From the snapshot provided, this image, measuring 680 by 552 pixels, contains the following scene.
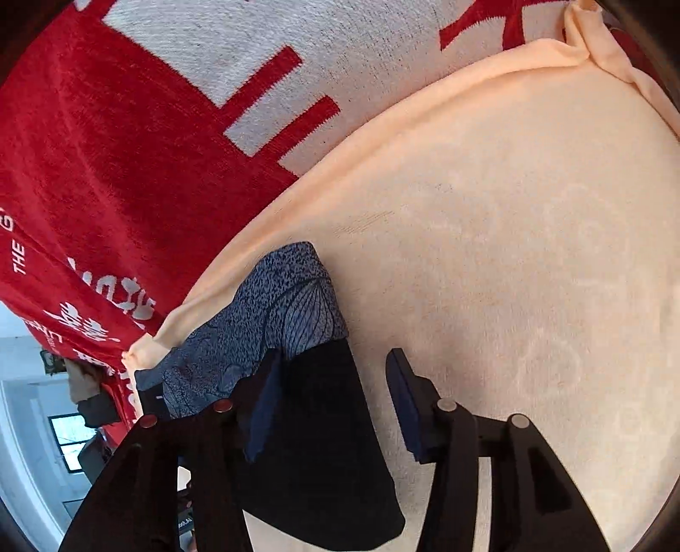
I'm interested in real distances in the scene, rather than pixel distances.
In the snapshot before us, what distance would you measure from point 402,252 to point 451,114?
8.4cm

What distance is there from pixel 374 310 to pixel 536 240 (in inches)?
3.44

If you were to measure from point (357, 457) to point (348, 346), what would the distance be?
0.054 metres

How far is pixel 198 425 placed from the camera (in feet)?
0.225

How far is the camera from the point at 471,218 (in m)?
0.106

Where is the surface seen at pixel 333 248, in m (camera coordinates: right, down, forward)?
(0.000, -0.024, 0.151)

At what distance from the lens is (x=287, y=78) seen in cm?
9.4

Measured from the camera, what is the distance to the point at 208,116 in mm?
102

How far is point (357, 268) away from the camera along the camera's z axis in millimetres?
141

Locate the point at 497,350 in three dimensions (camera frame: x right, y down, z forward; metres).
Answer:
(0.070, 0.026, 0.095)

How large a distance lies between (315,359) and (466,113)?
151 mm

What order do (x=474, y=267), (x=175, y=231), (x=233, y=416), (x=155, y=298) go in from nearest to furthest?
(x=233, y=416), (x=474, y=267), (x=175, y=231), (x=155, y=298)

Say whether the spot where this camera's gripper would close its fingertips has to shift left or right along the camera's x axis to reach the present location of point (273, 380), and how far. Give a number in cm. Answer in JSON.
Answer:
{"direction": "left", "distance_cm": 2.6}

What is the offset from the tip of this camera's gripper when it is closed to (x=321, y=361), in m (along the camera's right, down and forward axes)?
(-0.007, -0.003, -0.008)

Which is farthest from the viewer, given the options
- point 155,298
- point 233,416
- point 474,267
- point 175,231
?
point 155,298

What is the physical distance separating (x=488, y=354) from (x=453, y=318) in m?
0.024

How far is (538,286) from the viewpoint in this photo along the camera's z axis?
0.086 metres

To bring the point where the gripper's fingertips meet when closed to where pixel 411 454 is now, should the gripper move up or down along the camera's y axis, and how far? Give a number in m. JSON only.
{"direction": "down", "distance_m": 0.049}

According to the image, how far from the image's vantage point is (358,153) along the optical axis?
0.140 meters

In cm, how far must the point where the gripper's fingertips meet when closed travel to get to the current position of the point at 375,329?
2.6

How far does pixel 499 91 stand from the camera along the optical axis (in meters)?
0.091

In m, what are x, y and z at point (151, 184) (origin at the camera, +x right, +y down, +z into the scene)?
(-0.118, -0.068, 0.130)

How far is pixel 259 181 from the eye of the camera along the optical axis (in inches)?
6.20

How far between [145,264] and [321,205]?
0.588 ft

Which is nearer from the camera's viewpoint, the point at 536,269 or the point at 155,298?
the point at 536,269

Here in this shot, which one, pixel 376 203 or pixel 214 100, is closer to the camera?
pixel 214 100

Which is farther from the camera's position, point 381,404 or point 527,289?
point 381,404
